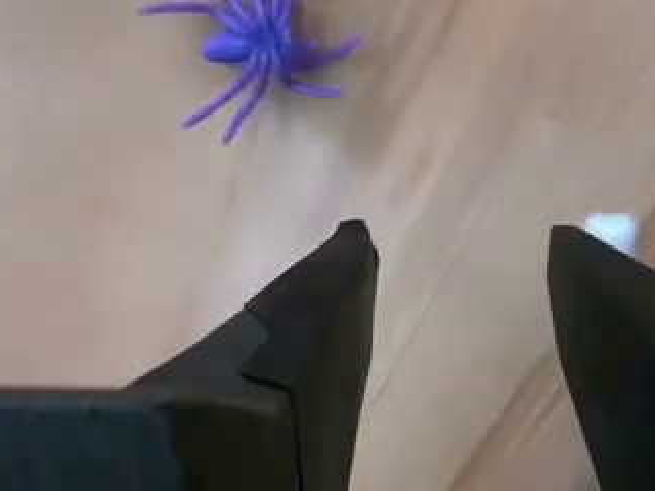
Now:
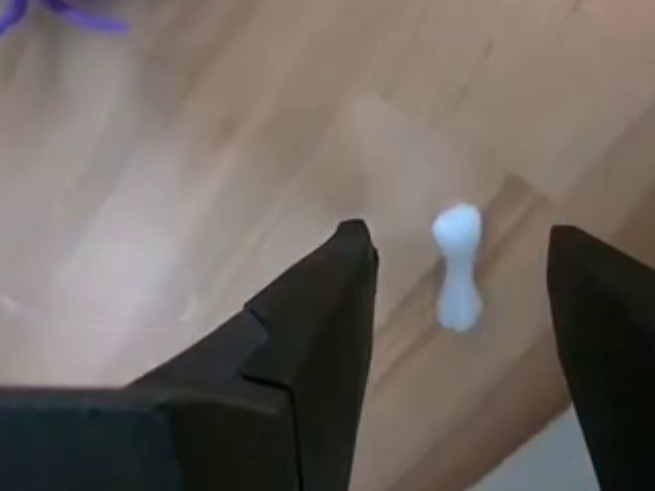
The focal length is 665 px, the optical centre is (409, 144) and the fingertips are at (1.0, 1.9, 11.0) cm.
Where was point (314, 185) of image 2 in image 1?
[496, 200]
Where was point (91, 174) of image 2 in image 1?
[318, 210]
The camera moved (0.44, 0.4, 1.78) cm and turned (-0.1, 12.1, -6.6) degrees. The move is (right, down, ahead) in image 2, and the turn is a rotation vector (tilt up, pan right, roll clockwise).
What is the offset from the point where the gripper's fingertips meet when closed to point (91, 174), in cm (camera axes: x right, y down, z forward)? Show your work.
Same point in image 1: (318, 210)
Lens distortion: small
Corrected for the turn = (318, 210) rotated by (0.1, -12.1, 6.6) degrees = (161, 193)
Shift in x = 161 − 91 = 70 px
Pixels from centre = 161 − 409 = -248 px
Depth = (focal length × move right − pixels from centre × move ahead) ÷ shift = (665 × 0.44 − (-248) × 1.78) ÷ 70 = (292.6 − (-441.44)) ÷ 70 = 734.04 ÷ 70 = 10.5 cm
Right of the camera = (x − centre x) × depth ÷ focal length = (91 − 409) × 10.5 ÷ 665 = -5.0 cm
Down from the camera = (y − centre y) × depth ÷ focal length = (174 − 144) × 10.5 ÷ 665 = 0.5 cm
From the fingertips = (right, down, depth) − fingertips = (-5.0, 0.5, 10.5) − (1.0, 1.9, 11.0) = (-6.0, -1.4, -0.5) cm
Between the fingers? no
